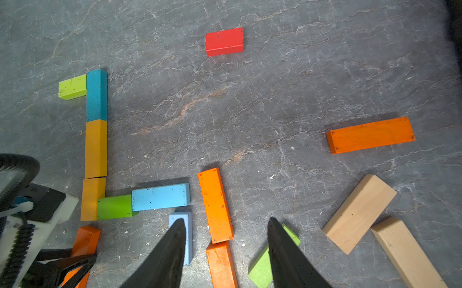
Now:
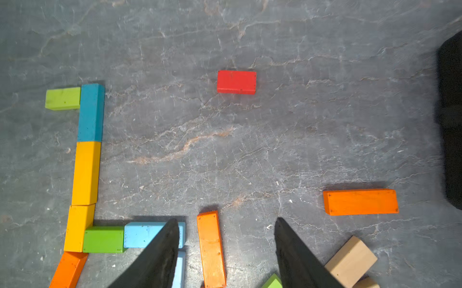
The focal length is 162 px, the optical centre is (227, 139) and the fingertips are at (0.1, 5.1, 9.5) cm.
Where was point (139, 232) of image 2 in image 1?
[145, 194]
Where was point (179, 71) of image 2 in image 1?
[171, 44]
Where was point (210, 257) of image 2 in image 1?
[214, 210]
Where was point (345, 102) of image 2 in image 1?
[340, 40]
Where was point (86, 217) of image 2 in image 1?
[97, 188]
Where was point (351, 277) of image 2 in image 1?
[368, 215]
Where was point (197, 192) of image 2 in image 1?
[197, 152]
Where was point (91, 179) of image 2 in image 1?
[100, 154]
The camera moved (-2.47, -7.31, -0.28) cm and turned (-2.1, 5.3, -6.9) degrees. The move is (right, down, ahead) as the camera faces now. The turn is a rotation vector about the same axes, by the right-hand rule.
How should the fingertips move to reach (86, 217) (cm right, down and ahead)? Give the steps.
In image 1: (97, 188)
Lens distortion: small
Without the rotation = (97, 188) rotated by (2.1, -5.3, 6.9) degrees = (67, 167)
Parallax in y = 167 - 217 = -50 px
Pixels from centre = 167 - 139 = 28 px
Depth = (focal length * move down - pixels from centre * move ahead) / parallax = (162 * (-7.31) - 28 * (-0.28)) / (-50) = (-1184.22 - (-7.84)) / (-50) = -1176.38 / (-50) = 23.5 cm
Right of the camera ~ -20.6 cm
Down from the camera ~ 10.6 cm
From the fingertips = (right, down, depth) - fingertips = (-20.6, 10.6, 23.5) - (0.1, 5.1, 9.5) = (-20.7, 5.5, 14.0) cm
Between the fingers? no
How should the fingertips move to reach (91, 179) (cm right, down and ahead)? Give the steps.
In image 1: (100, 154)
Lens distortion: small
Without the rotation = (100, 154) rotated by (2.1, -5.3, 6.9) degrees = (73, 131)
Parallax in y = 131 - 179 = -48 px
Pixels from centre = 131 - 139 = -8 px
Depth = (focal length * move down - pixels from centre * move ahead) / parallax = (162 * (-7.31) - (-8) * (-0.28)) / (-48) = (-1184.22 - 2.24) / (-48) = -1186.46 / (-48) = 24.7 cm
Right of the camera ~ -20.8 cm
Down from the camera ~ 5.8 cm
From the fingertips = (right, down, depth) - fingertips = (-20.8, 5.8, 24.7) - (0.1, 5.1, 9.5) = (-20.9, 0.7, 15.2) cm
Between the fingers? no
